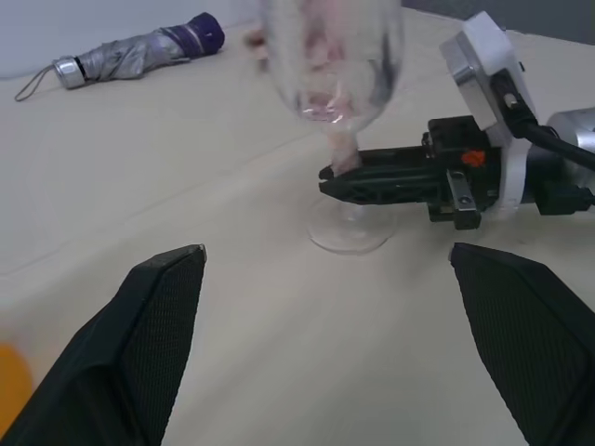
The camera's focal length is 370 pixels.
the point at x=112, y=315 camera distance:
6.4 cm.
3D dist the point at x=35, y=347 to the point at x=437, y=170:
26.2 cm.
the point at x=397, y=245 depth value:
27.0 cm.
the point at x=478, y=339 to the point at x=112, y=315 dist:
8.4 cm.
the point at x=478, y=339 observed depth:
9.2 cm.
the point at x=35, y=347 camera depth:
21.3 cm.
